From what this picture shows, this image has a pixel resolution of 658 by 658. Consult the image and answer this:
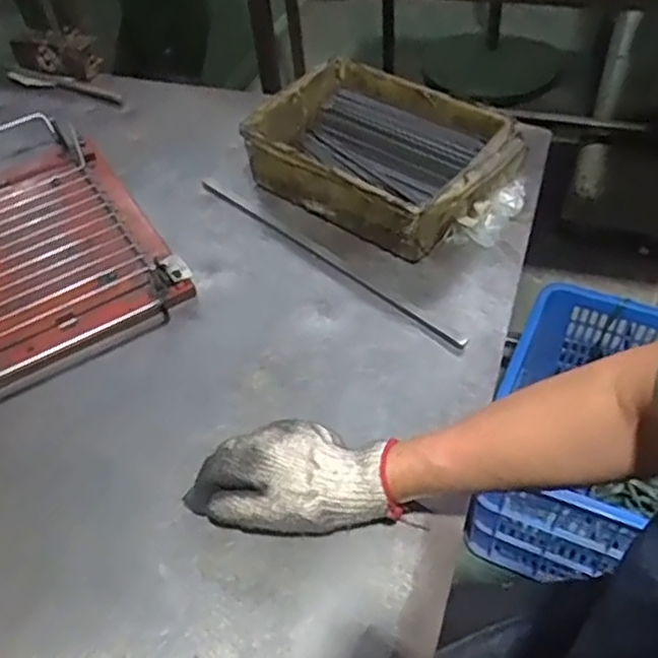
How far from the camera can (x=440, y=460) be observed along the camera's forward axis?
47.4 cm

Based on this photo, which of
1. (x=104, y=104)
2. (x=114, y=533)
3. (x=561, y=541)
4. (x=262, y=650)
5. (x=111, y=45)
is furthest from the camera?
(x=111, y=45)

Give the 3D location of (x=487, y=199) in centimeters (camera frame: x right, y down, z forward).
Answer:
(16.3, -13.2, 71.6)

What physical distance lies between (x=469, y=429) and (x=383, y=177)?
14.43 inches

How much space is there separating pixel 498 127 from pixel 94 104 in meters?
0.550

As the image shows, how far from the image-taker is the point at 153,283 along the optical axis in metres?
0.681

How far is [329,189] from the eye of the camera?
0.705 meters

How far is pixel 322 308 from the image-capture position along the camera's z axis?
674 mm

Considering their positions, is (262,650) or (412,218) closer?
(262,650)

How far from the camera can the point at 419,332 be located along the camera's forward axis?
25.32 inches

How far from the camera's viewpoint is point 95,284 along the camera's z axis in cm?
70.4

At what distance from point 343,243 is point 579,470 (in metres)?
0.377

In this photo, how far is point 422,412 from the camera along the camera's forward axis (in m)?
0.592

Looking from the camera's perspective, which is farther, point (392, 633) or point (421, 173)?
point (421, 173)

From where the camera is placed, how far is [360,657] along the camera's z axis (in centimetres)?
47.3

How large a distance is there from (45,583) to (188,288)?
0.291 m

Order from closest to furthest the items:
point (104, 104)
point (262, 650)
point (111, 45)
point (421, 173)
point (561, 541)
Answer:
point (262, 650), point (421, 173), point (104, 104), point (561, 541), point (111, 45)

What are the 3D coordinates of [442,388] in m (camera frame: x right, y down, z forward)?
(0.099, 0.052, 0.611)

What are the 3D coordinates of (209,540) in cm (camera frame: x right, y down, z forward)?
(-9.0, 16.0, 53.0)

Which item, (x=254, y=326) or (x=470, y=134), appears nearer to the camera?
(x=254, y=326)

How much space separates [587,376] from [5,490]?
0.452 m

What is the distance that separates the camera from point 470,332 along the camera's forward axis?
0.633 m

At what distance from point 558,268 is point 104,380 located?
1289mm
